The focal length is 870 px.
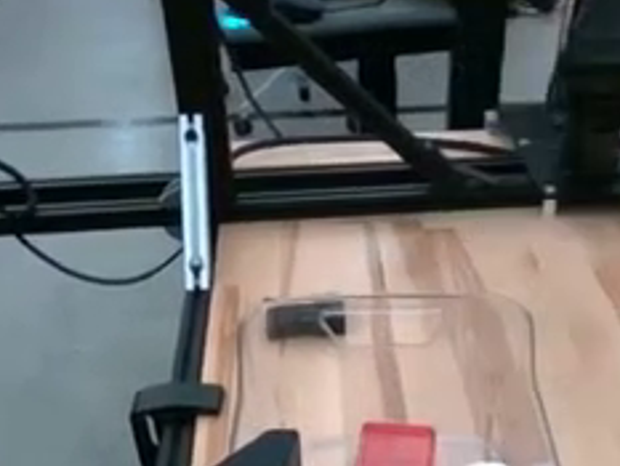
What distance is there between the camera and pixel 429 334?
2.166ft

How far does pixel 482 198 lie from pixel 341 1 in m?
0.479

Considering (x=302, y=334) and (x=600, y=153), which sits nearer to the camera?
(x=302, y=334)

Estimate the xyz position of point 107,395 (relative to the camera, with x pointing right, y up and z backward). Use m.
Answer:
(-0.456, -0.374, -1.998)

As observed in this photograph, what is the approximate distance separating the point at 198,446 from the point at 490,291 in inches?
11.02

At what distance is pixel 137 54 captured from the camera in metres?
3.880

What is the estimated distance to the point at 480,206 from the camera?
829mm

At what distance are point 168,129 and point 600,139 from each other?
8.320 ft

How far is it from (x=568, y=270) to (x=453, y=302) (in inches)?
4.56

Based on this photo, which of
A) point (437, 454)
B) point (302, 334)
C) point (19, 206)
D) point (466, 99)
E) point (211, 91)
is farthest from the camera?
point (466, 99)

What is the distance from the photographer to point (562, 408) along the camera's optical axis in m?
0.576

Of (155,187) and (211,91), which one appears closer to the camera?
(211,91)

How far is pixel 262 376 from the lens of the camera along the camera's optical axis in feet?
2.060

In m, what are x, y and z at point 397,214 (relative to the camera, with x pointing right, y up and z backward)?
(0.086, 0.017, -0.830)

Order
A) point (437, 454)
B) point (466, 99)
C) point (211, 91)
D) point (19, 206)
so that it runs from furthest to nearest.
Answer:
1. point (466, 99)
2. point (19, 206)
3. point (211, 91)
4. point (437, 454)

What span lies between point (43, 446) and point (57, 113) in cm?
179.0

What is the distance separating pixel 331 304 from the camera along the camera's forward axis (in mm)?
691

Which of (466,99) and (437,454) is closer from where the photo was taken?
(437,454)

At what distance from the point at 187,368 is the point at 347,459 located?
6.10 inches

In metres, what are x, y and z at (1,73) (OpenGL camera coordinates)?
(-1.249, 0.641, -3.759)

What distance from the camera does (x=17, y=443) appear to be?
187.6cm

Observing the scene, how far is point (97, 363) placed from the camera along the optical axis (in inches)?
82.71

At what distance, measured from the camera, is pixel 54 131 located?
3.234 meters
